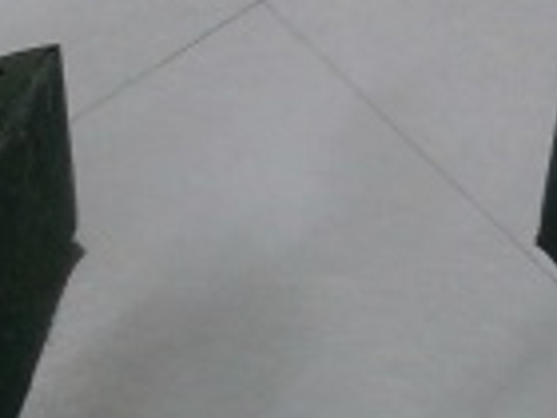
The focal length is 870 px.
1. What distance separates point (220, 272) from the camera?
137 millimeters.
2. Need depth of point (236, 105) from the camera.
152 millimeters.
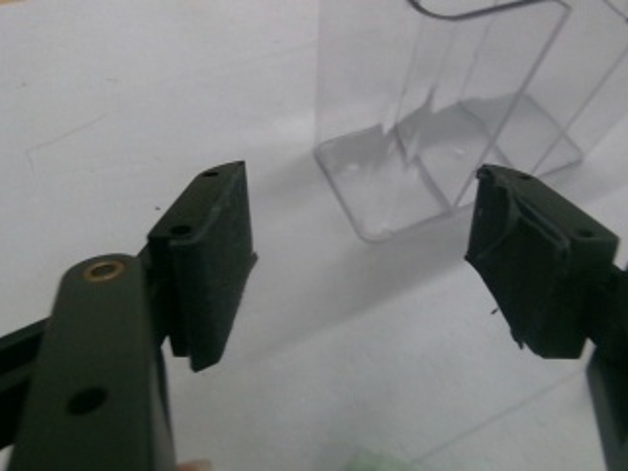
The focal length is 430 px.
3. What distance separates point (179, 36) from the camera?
240 millimeters.
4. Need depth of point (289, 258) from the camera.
173 millimeters.
